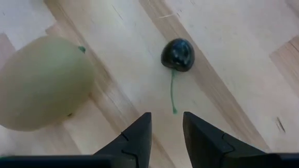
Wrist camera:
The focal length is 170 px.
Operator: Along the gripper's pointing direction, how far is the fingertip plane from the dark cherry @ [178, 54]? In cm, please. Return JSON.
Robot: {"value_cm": 3}
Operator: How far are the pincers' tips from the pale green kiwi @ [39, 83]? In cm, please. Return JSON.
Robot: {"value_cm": 8}
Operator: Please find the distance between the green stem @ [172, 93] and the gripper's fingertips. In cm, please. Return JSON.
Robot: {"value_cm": 4}
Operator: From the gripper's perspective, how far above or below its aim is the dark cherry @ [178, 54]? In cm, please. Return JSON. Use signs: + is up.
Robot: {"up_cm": 4}
